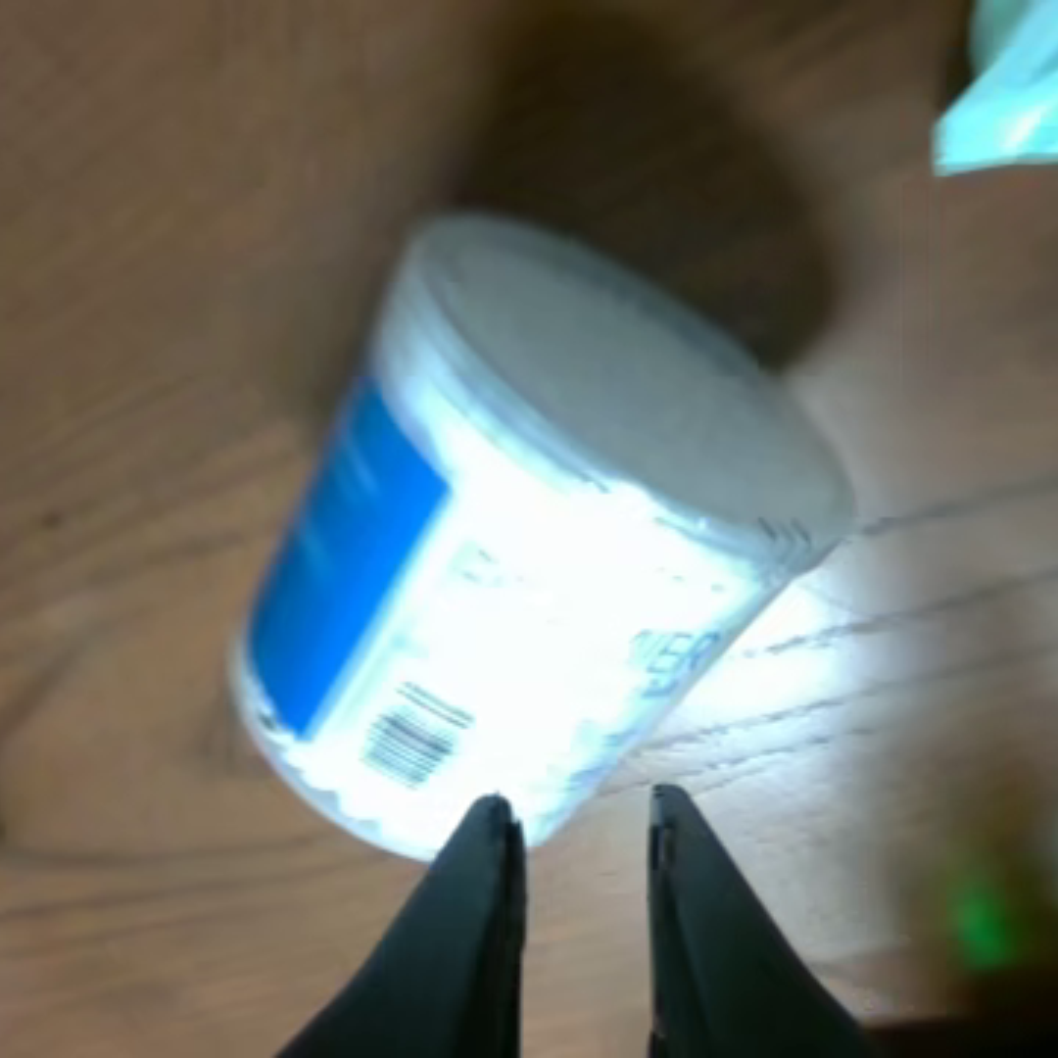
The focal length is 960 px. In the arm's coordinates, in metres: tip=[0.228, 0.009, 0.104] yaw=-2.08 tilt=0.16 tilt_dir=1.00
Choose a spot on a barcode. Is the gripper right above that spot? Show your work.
Barcode: at (415, 733)
Where the gripper would land: (611, 650)
Gap right in the picture: about -0.029 m
Gap up in the picture: about -0.016 m
Picture right, in the arm's axes = (cos(yaw), sin(yaw)) = (cos(-2.08), sin(-2.08)) = (-0.487, -0.873)
Picture up, in the arm's axes = (-sin(yaw), cos(yaw)) = (0.873, -0.487)
Move = gap right * picture right + gap up * picture up = -0.029 * (-0.487, -0.873) + (-0.016) * (0.873, -0.487) = (0.000, 0.033) m
New position = tip + move = (0.228, 0.009) + (0.000, 0.033) = (0.228, 0.042) m
Distance to move = sqrt(0.000^2 + 0.033^2) = 0.033 m
Lined up (within 0.02 m)? 0.033 >= 0.02, so no
